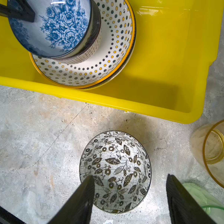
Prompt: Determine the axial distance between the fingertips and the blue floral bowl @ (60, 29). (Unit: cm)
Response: 18.2 cm

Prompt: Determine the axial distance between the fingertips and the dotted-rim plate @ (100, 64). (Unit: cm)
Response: 20.0 cm

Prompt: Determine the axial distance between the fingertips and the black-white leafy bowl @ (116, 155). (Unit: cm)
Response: 12.5 cm

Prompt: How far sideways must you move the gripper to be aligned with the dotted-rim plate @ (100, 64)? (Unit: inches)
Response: left by 2.1 in

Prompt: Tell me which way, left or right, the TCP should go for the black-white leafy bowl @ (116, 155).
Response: left

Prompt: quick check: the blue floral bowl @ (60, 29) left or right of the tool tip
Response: left

